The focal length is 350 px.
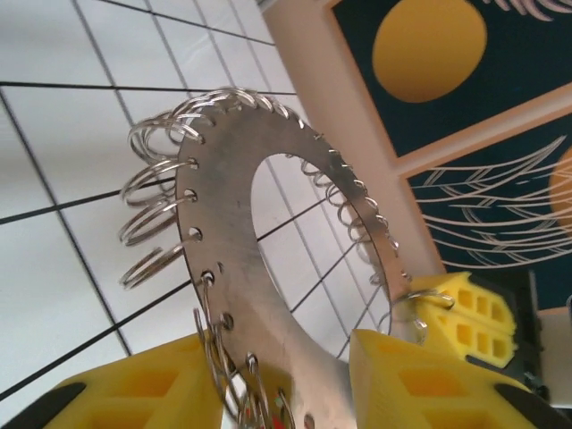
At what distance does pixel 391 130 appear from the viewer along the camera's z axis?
2.175ft

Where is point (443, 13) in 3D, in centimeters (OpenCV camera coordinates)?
(26.3, -33.4, 57.7)

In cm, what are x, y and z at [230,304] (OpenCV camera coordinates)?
(-1.4, 2.2, 8.9)

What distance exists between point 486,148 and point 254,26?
45.6cm

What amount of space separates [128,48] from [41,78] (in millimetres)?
112

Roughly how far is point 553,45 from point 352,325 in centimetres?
51.9

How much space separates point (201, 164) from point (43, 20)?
0.31 metres

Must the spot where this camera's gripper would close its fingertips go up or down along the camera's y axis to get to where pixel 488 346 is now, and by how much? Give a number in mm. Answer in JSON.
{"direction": "down", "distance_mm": 34}

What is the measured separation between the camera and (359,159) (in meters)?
0.70

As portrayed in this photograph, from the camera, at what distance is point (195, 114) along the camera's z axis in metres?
0.11

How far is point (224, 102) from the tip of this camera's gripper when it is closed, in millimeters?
82

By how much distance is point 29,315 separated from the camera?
0.23 m

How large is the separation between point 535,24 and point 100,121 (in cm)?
61.7

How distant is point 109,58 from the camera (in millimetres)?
346

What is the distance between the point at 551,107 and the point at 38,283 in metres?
0.69

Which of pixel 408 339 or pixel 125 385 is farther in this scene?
pixel 408 339

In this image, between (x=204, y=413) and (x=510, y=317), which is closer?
(x=204, y=413)

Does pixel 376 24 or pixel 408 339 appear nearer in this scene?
pixel 408 339

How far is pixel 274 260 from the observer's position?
45.0 centimetres

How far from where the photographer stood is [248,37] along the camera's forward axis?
1.943 feet

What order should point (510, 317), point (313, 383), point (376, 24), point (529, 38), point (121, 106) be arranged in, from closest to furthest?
point (313, 383) < point (510, 317) < point (121, 106) < point (529, 38) < point (376, 24)

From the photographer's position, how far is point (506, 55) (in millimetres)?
552

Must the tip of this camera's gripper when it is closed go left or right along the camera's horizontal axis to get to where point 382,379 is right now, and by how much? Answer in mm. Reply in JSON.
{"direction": "right", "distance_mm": 17}

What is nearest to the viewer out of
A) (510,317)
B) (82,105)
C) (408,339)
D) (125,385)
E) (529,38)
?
(125,385)

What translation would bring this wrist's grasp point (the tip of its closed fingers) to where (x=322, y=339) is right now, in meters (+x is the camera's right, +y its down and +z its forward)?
(0.050, 0.131, 0.382)

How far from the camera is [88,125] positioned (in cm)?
30.5

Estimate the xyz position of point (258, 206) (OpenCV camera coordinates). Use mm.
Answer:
(-33, -12, 461)
